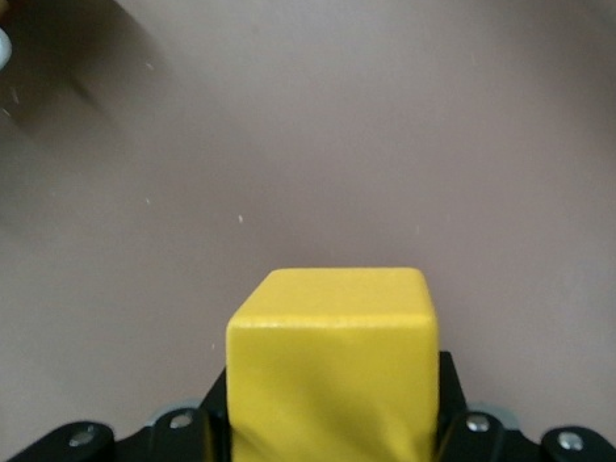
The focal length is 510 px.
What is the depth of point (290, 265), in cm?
55.7
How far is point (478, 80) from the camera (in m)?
0.538
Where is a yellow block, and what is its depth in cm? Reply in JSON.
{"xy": [331, 361], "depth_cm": 11.9}
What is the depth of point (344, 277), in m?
0.159
